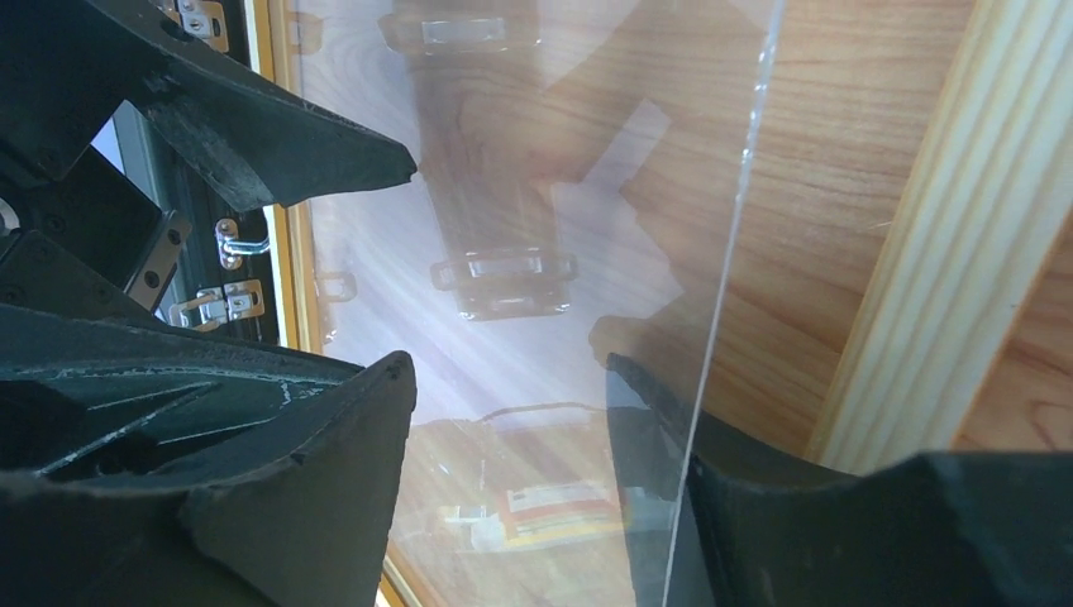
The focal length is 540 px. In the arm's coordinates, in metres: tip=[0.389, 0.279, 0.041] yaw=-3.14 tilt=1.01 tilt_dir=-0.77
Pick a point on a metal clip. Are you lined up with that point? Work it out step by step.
Metal clip: at (233, 302)
Where the gripper would land if lowered vertically: (573, 346)
Error right in the image ≈ -0.316 m
Error up in the image ≈ -0.039 m, after correcting for the viewing angle (in raw pixels, the point is above the landing spot)
Image right, in the arm's axes = (cos(yaw), sin(yaw)) = (cos(-3.14), sin(-3.14)) = (-1.000, -0.002)
Image up, in the arm's axes = (-sin(yaw), cos(yaw)) = (0.002, -1.000)
Move = error right × image right + error up × image up = -0.316 × (-1.000, -0.002) + (-0.039) × (0.002, -1.000) = (0.316, 0.040) m
Goal = tip + move = (0.389, 0.279) + (0.316, 0.040) = (0.705, 0.319) m
Length of the move = √(0.316² + 0.040²) = 0.319 m
Lined up (within 0.02 m)? 0.319 ≥ 0.02, so no
